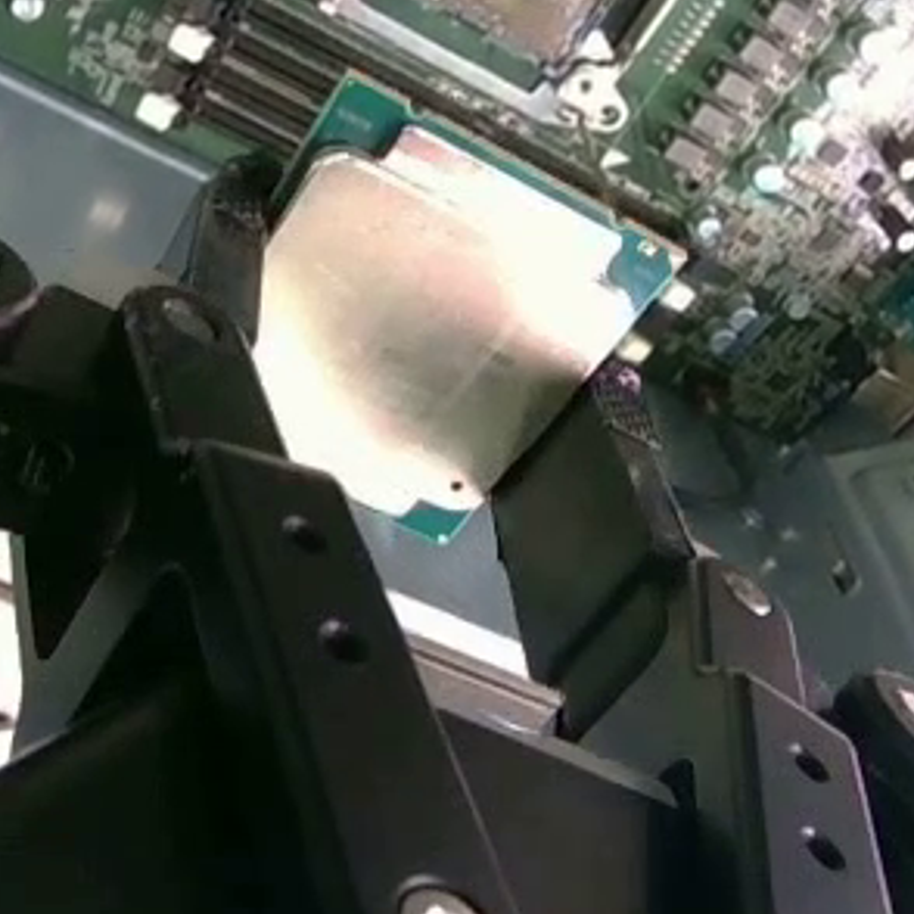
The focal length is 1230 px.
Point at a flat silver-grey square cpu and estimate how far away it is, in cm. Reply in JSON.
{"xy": [477, 287], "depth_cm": 14.2}
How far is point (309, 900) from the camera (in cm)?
6.3
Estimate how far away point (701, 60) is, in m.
0.315
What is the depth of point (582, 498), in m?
0.142
